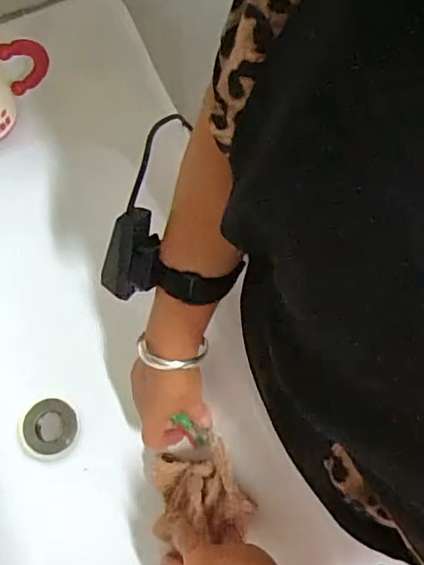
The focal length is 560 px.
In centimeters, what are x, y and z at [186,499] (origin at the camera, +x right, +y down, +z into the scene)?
(-2.6, 21.2, 55.4)

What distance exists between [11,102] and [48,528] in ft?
1.516

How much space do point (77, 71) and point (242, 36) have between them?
0.434m

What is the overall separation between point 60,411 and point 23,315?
120 mm

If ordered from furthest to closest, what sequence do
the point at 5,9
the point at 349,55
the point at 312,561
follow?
the point at 5,9 > the point at 312,561 > the point at 349,55

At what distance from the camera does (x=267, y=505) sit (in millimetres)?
531

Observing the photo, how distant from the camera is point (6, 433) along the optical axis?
2.038 ft

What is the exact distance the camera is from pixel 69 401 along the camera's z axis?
2.154 feet

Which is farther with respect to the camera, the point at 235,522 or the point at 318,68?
the point at 235,522

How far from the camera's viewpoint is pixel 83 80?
2.057 ft

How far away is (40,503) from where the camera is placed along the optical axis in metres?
0.610

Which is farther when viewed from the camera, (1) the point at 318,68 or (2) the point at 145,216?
(2) the point at 145,216

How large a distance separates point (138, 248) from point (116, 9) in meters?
0.371

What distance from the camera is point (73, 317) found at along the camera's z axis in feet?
2.192

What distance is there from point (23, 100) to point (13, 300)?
229 millimetres

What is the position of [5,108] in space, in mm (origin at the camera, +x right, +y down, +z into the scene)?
(-216, -182, 567)

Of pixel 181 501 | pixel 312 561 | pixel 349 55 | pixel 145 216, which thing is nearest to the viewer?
pixel 349 55

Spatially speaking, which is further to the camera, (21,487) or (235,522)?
(21,487)

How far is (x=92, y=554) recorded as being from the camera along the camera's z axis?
1.984 feet

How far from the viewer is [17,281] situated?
0.643 metres

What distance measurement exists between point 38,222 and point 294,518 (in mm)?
409

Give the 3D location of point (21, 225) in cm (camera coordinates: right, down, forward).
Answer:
(-22.1, -6.6, 62.9)

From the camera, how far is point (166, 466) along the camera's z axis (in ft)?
1.853
